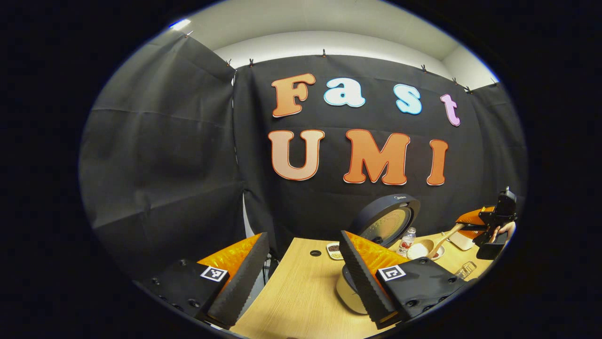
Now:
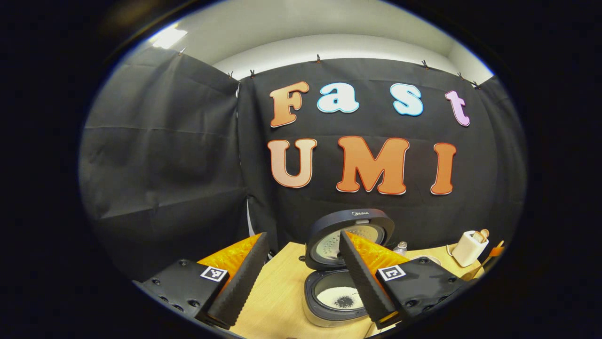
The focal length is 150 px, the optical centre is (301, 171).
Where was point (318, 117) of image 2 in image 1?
[324, 109]
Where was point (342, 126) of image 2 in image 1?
[348, 119]
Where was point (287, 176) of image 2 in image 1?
[290, 168]
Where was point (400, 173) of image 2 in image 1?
[401, 166]
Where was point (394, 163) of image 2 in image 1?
[397, 156]
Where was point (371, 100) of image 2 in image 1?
[376, 97]
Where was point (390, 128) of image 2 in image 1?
[393, 124]
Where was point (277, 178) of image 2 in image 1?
[279, 170]
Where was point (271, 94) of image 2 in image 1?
[273, 83]
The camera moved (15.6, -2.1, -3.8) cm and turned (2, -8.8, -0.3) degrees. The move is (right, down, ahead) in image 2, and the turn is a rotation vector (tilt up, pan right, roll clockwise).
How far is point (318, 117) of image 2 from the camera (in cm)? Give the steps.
Same point in image 1: (324, 109)
Lens distortion: too large to triangulate
Estimated depth ~ 79.7 cm
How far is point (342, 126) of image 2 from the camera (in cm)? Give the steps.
Same point in image 1: (348, 119)
Lens distortion: too large to triangulate
Estimated depth ~ 75.0 cm
